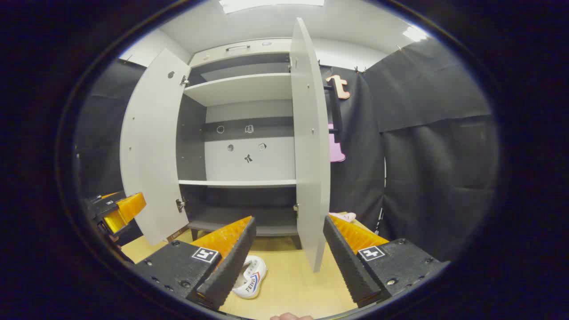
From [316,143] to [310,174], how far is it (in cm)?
7.1

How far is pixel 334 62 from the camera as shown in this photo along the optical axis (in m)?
0.940

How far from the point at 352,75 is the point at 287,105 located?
2.694 ft

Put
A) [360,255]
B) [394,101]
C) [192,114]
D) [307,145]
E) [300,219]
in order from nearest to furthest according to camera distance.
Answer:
[360,255], [307,145], [300,219], [192,114], [394,101]

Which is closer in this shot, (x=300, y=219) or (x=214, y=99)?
(x=300, y=219)

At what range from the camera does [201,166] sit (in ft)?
2.140

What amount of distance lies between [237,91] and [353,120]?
819mm

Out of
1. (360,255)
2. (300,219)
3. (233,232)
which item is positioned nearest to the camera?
(360,255)

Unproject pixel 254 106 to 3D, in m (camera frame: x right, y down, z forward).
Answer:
(-0.166, -0.346, 0.696)

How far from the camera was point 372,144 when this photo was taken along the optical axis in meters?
0.934

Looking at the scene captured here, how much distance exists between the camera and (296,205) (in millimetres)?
425

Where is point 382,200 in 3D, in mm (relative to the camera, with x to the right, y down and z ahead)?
(821, 350, 954)

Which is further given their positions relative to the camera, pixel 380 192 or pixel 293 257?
pixel 380 192

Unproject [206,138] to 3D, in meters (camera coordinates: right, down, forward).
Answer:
(-0.434, -0.159, 0.691)

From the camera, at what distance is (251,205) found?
0.698 m

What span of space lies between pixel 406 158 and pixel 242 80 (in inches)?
42.38

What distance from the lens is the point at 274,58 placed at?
49.1 cm

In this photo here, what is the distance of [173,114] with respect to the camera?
0.392 m

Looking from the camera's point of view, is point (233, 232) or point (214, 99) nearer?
point (233, 232)

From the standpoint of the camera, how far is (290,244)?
50.2 centimetres

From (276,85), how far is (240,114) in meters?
0.272

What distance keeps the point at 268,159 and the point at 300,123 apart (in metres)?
0.409

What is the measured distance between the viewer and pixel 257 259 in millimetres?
375
